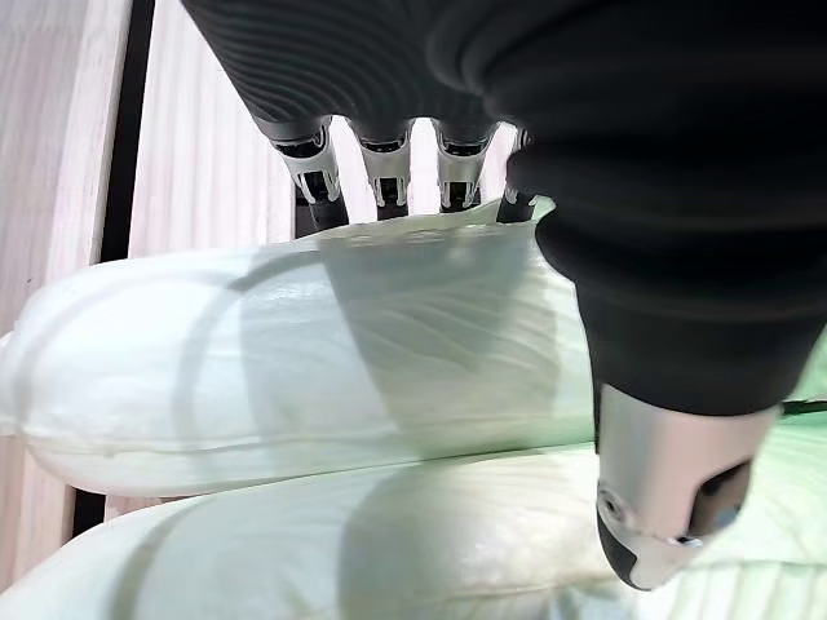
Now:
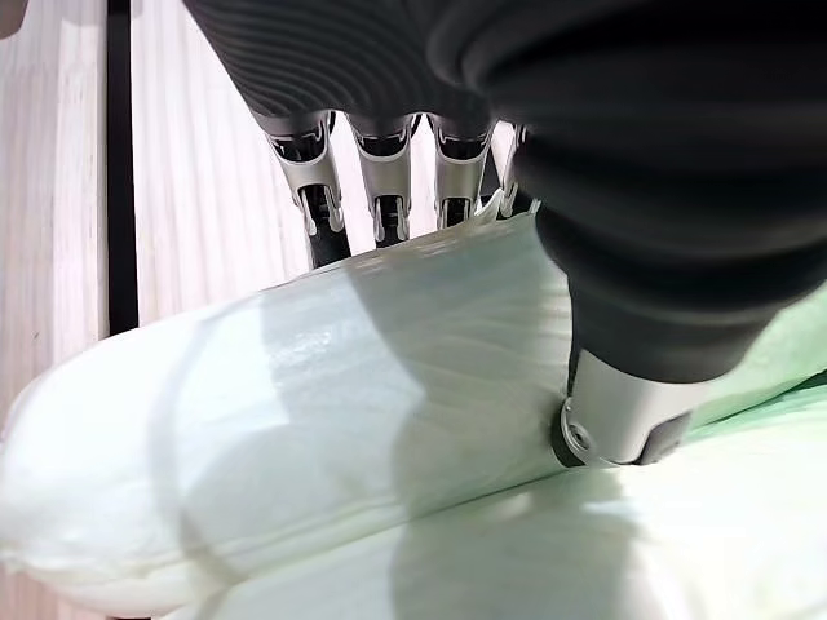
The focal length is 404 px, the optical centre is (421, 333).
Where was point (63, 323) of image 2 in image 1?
[55, 272]
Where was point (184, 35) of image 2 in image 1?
hidden
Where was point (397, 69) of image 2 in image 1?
on the gripper
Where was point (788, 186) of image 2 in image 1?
on the gripper
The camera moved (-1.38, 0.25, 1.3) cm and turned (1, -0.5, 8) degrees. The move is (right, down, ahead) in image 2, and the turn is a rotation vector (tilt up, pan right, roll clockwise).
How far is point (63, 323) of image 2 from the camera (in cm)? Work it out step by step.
Match in image 1: (55, 272)
Lens distortion: small
With the camera's turn undone = (55, 272) rotated by (-1, 0.5, -8) degrees = (57, 330)
Disparity in y = 330 - 323 = 7 px, too small to triangulate
Depth by eye ≈ 14.3 cm
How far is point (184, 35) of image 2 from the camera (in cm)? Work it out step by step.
Match in image 1: hidden, so can't triangulate
Depth by eye ≈ 17.3 cm
